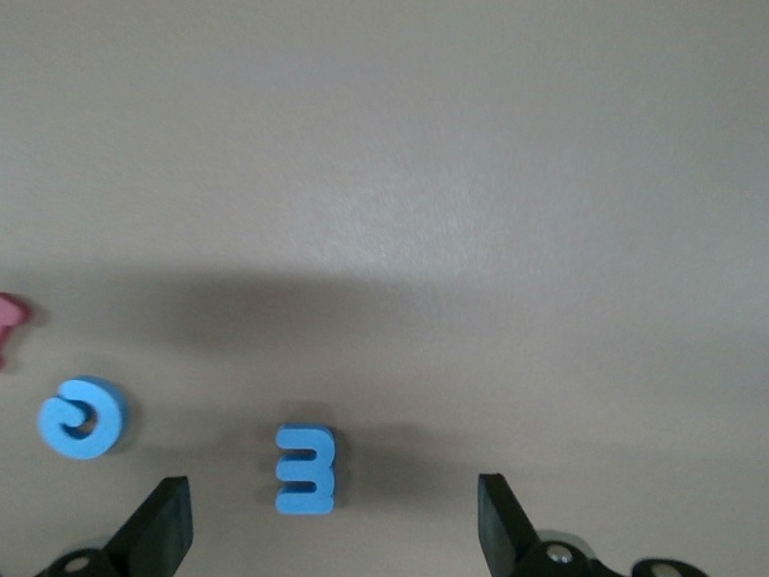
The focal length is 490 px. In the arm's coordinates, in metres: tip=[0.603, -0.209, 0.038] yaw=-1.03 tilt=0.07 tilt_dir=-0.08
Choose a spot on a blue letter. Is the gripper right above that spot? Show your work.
Blue letter: pixel (307, 495)
Where the gripper would land: (336, 447)
Error right in the image ~ -0.012 m
Error up in the image ~ -0.020 m
Image right, in the arm's axes = (cos(yaw), sin(yaw)) = (cos(-1.03), sin(-1.03)) = (0.515, -0.857)
Image up, in the arm's axes = (-sin(yaw), cos(yaw)) = (0.857, 0.515)
Move = error right * image right + error up * image up = -0.012 * (0.515, -0.857) + (-0.020) * (0.857, 0.515) = (-0.023, 0.000) m
New position = tip + move = (0.603, -0.209) + (-0.023, 0.000) = (0.580, -0.209) m
Length of the move = sqrt((-0.023)**2 + 0.000**2) = 0.023 m
Lined up (within 0.02 m)? 0.023 >= 0.02, so no
